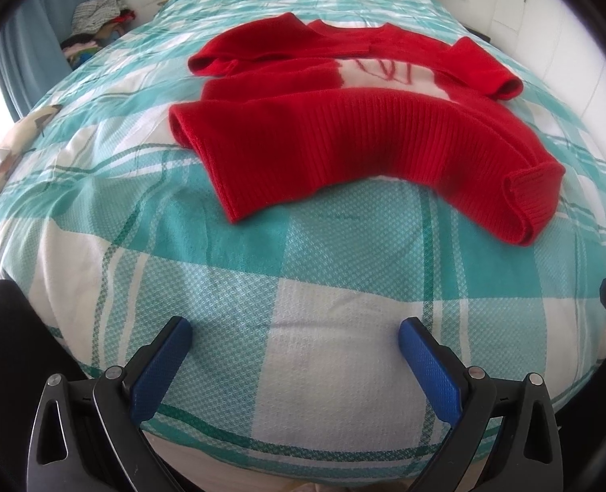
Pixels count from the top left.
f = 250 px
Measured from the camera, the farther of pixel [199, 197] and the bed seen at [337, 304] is pixel [199, 197].
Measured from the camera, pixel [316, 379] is 3.4 inches away.
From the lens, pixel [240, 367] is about 3.4 inches away.
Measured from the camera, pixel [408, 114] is 4.7 inches away.
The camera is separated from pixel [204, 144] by 4.5 inches.
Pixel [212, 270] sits 4.2 inches from the camera.
